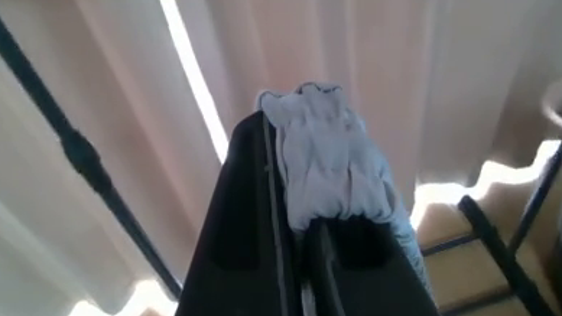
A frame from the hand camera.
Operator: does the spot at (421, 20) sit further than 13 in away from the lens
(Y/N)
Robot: Y.
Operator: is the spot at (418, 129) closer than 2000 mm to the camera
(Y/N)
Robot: Y.
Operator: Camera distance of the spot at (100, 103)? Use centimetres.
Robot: The spot at (100, 103) sits about 74.9 cm away.
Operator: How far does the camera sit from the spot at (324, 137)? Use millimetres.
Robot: The spot at (324, 137) sits about 99 mm away.
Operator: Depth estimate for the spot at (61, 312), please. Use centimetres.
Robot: I'd estimate 123.9 cm.
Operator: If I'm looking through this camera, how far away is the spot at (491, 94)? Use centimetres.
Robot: Roughly 103.8 cm.
